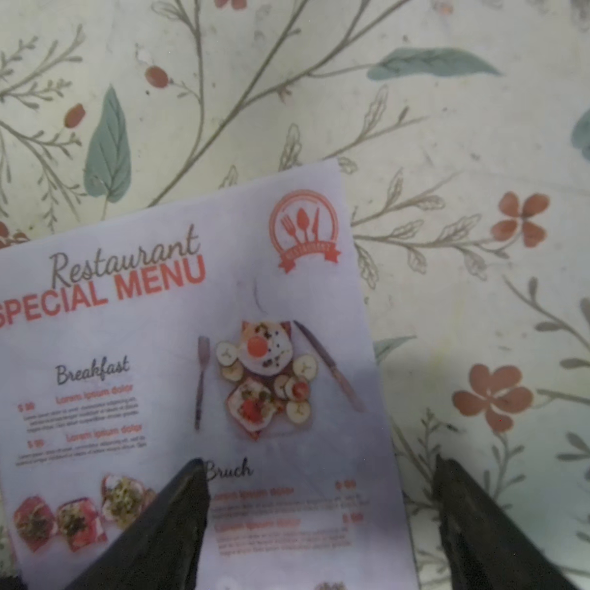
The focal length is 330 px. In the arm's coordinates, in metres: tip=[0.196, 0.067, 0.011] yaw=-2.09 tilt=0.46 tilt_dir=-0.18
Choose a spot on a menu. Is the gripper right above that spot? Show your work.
Menu: pixel (168, 335)
Going straight down, the gripper lands at: (331, 465)
Error right in the picture ≈ -0.054 m
Error up in the picture ≈ 0.036 m
Picture right, in the arm's axes = (cos(yaw), sin(yaw)) = (cos(-2.09), sin(-2.09)) = (-0.496, -0.868)
Picture up, in the arm's axes = (-sin(yaw), cos(yaw)) = (0.868, -0.496)
Move = error right * picture right + error up * picture up = -0.054 * (-0.496, -0.868) + 0.036 * (0.868, -0.496) = (0.058, 0.029) m
Goal = tip + move = (0.196, 0.067) + (0.058, 0.029) = (0.254, 0.096) m
Length of the move = sqrt(0.058^2 + 0.029^2) = 0.065 m
Lined up (within 0.02 m)? 0.065 >= 0.02, so no
